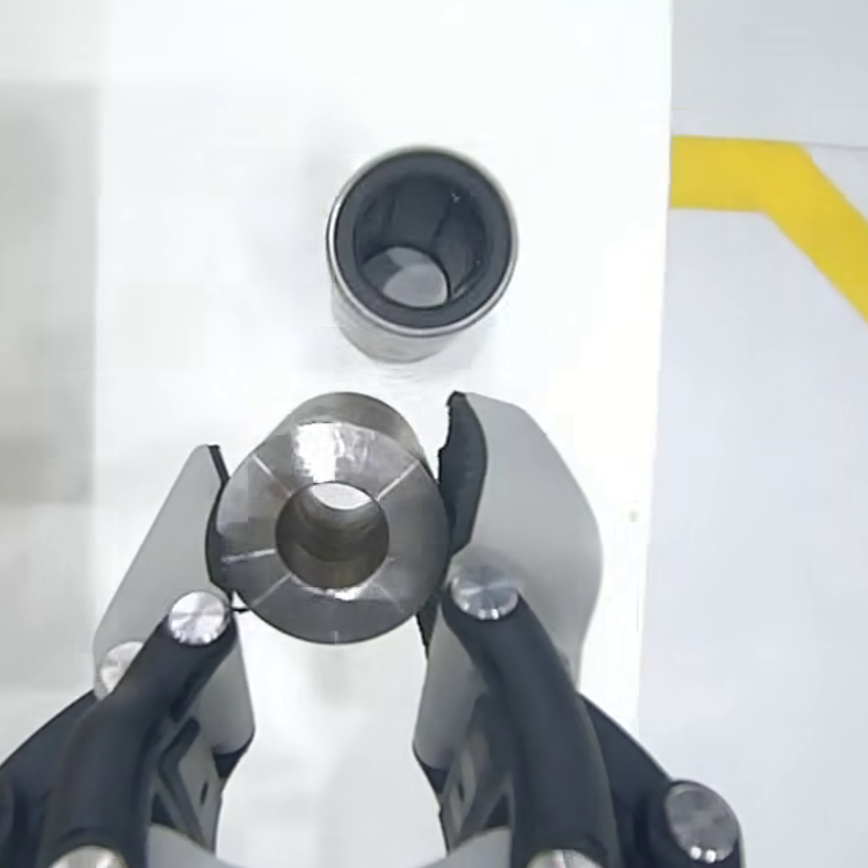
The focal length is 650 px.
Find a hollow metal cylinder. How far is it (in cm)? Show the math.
Location: (332, 536)
Opposite edges: (253, 613), (419, 447)
Apparent size = sqrt((419 - 253)^2 + (613 - 447)^2) = 235 px
True size: about 3.8 cm
Distance = focal length * true size / apparent size = 650 * 3.8 / 235 = 10.5 cm
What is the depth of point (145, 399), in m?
0.247
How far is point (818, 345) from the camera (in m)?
0.825
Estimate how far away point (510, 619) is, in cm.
8.0
